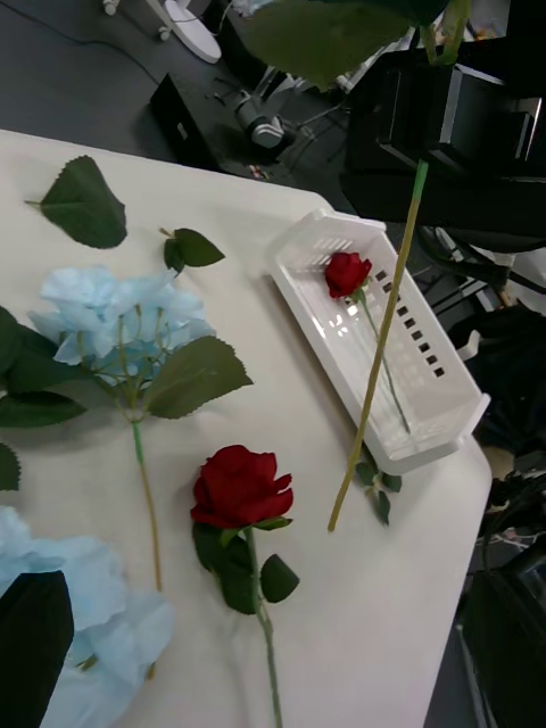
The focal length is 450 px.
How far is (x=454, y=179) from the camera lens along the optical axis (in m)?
0.188

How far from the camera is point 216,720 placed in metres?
0.312

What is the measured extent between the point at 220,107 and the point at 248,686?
257.6 centimetres

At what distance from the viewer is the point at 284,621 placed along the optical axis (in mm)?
393

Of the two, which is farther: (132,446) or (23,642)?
(132,446)

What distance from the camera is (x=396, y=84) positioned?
0.163 metres

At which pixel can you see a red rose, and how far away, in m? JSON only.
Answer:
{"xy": [348, 273], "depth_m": 0.730}

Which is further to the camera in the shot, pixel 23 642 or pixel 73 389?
pixel 73 389

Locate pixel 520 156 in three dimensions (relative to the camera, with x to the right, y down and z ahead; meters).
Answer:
(0.099, -0.083, 0.176)

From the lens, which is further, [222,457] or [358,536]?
[358,536]

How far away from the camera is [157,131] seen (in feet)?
7.082

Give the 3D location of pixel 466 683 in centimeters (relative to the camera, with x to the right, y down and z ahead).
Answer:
(77.1, 125.5, 173.2)

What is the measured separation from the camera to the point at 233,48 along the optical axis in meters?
3.201

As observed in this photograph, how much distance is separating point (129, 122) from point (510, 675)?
2364 millimetres

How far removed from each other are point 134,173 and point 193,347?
31.2 centimetres

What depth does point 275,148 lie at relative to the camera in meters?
2.427

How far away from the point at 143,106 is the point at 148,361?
2.280 metres

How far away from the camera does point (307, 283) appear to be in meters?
0.729
